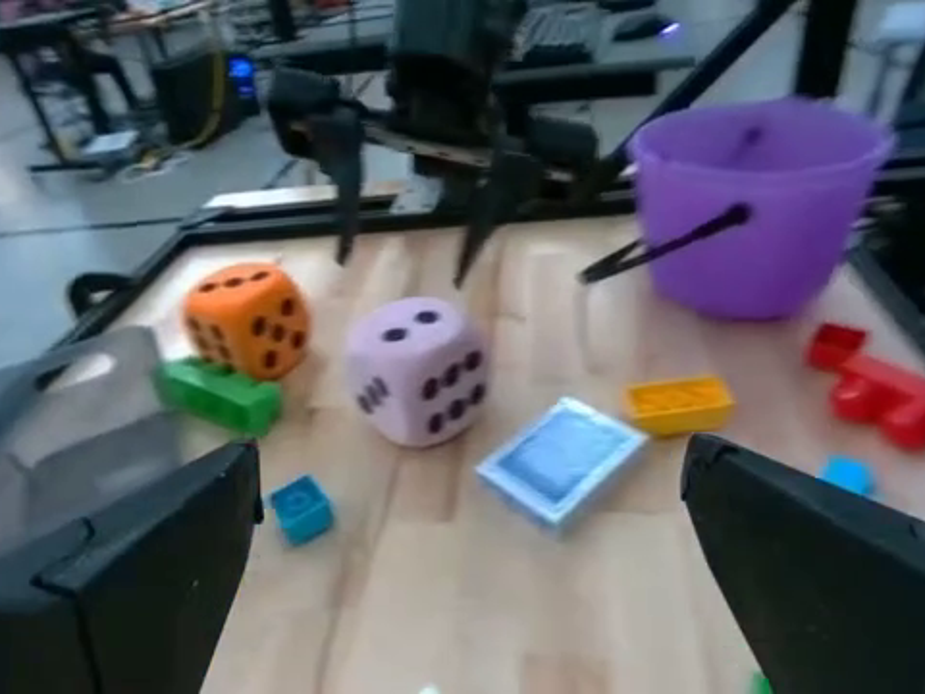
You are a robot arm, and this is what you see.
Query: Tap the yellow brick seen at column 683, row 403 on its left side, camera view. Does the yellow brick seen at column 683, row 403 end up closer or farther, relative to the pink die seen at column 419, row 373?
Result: farther
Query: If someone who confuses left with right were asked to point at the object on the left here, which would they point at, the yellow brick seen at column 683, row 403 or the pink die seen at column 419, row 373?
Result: the yellow brick
